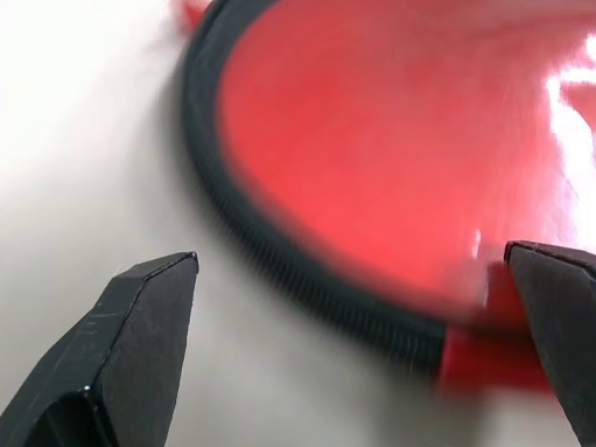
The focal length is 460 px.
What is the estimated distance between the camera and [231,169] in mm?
118

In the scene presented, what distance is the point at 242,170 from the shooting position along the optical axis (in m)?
0.12

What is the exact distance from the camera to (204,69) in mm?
136

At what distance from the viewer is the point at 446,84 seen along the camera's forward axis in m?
0.14

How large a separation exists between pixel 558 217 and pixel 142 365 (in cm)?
10.3

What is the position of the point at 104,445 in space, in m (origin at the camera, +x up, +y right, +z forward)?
(-0.029, -0.026, 0.062)

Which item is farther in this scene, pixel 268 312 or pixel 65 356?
pixel 268 312

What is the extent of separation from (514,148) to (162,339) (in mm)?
103

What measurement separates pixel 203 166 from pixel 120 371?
6.7 cm

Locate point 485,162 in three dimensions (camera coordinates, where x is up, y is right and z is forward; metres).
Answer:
(0.016, 0.051, 0.123)

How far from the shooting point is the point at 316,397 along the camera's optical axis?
108 mm

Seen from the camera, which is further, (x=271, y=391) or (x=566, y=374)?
(x=271, y=391)

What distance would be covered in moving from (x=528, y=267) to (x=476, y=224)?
0.069ft

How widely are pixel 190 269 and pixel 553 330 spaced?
72 mm

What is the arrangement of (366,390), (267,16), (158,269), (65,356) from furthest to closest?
(267,16) > (366,390) > (158,269) > (65,356)

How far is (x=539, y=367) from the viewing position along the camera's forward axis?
95 millimetres

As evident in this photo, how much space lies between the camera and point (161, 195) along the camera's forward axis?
5.45 inches

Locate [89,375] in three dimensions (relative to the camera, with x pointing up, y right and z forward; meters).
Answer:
(-0.020, -0.027, 0.061)

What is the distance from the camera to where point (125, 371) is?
0.218 ft

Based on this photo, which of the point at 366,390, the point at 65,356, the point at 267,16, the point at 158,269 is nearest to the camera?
the point at 65,356

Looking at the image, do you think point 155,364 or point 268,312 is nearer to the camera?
point 155,364

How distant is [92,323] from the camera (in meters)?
0.07

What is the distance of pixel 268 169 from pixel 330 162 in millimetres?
16
